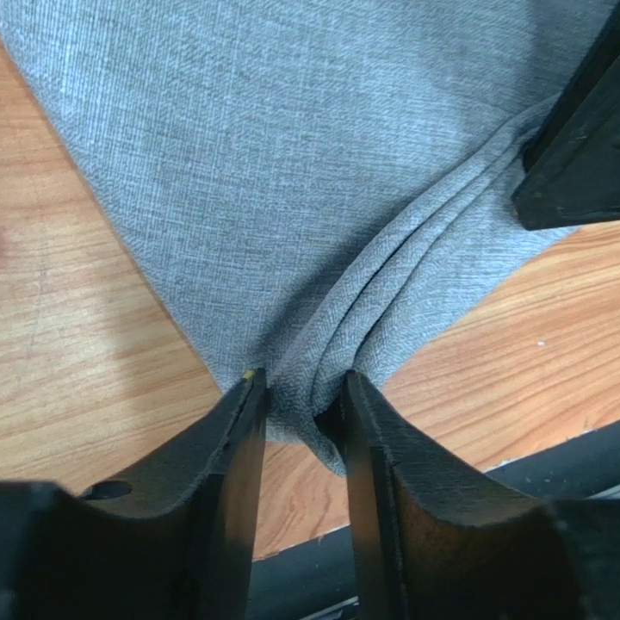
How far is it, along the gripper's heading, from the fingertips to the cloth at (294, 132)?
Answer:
Around 59 mm
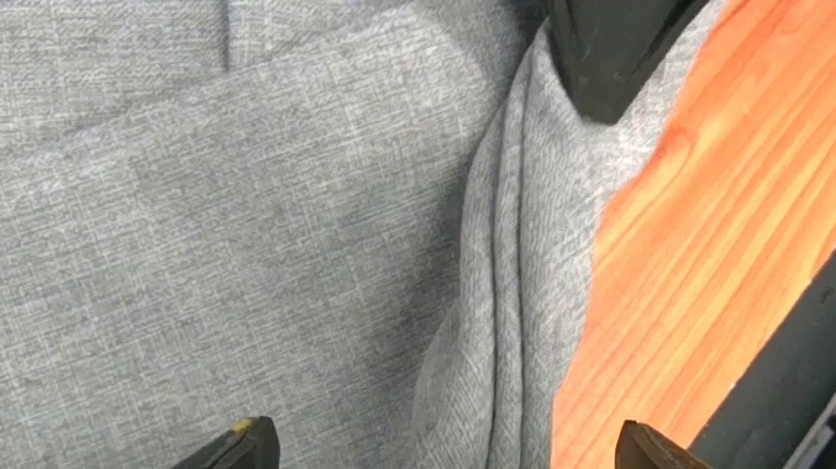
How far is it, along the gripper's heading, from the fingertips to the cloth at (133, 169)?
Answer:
Around 63 mm
